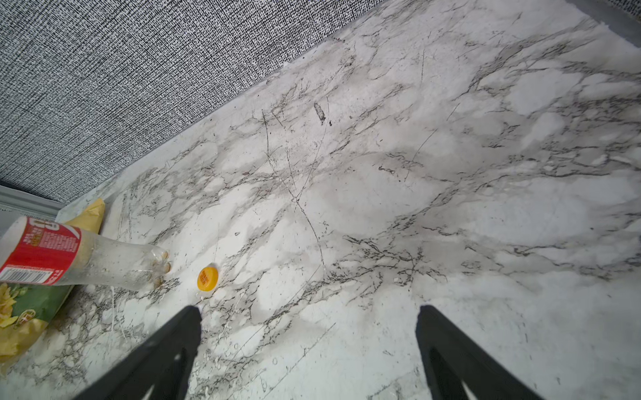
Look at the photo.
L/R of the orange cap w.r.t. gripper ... left
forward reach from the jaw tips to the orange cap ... 6.2 inches
